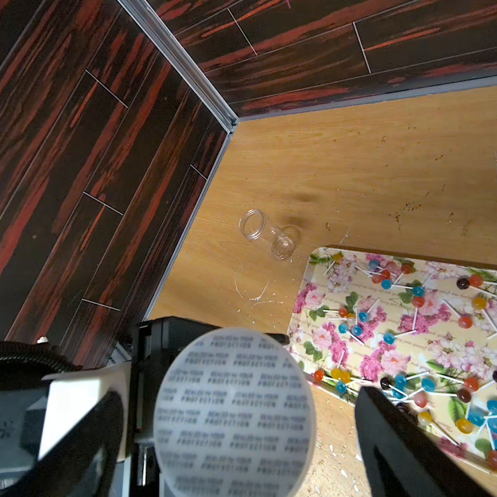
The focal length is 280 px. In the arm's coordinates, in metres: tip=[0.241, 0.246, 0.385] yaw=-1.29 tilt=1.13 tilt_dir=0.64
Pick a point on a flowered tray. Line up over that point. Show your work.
Flowered tray: at (299, 301)
Spot straight below the gripper: (411, 424)
Gap right in the picture ≈ -0.126 m
Gap up in the picture ≈ 0.177 m
Picture right, in the arm's axes = (cos(yaw), sin(yaw)) = (cos(-1.29), sin(-1.29)) = (0.277, -0.961)
Picture up, in the arm's axes = (-sin(yaw), cos(yaw)) = (0.961, 0.277)
Move = gap right * picture right + gap up * picture up = -0.126 * (0.277, -0.961) + 0.177 * (0.961, 0.277) = (0.135, 0.170) m
Target = tip + move = (0.241, 0.246) + (0.135, 0.170) = (0.376, 0.416) m
Distance to move = sqrt(0.135^2 + 0.170^2) = 0.217 m
Lined up to begin with (within 0.02 m)? 0.217 >= 0.02, so no
